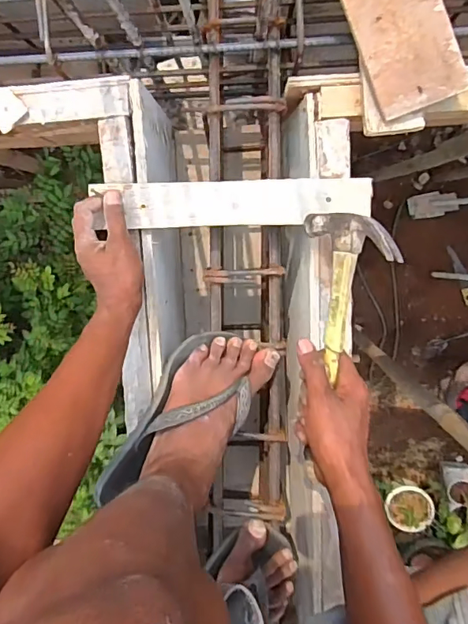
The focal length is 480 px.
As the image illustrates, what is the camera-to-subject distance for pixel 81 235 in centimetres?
53.2

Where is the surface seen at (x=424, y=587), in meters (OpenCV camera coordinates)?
(0.176, 0.255, 0.508)

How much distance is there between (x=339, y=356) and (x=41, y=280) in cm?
158.2

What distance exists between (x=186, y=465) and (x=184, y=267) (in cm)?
44.0

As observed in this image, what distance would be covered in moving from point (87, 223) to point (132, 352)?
180 millimetres

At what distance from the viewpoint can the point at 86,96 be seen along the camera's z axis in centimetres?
56.0

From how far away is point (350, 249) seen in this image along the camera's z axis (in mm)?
511

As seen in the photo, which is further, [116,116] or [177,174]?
[177,174]

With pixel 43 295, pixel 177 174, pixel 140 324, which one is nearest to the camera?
pixel 140 324

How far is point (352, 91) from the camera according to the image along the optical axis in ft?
1.813

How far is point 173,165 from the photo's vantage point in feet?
2.689

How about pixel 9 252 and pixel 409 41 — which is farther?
pixel 9 252

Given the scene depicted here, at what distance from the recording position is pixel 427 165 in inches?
86.69

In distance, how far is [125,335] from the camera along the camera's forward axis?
50.8 centimetres

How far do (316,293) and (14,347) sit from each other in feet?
5.417

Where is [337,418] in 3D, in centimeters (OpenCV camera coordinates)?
(9.7, 9.9, 49.1)

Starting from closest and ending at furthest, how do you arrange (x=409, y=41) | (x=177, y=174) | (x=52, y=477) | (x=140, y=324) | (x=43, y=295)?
(x=52, y=477), (x=409, y=41), (x=140, y=324), (x=177, y=174), (x=43, y=295)

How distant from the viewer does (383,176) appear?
101.69 inches

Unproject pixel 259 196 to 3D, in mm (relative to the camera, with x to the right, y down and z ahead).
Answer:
(29, -142, 572)

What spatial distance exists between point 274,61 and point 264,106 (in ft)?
0.182

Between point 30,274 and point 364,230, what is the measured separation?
1.611 meters

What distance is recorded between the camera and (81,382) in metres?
0.448
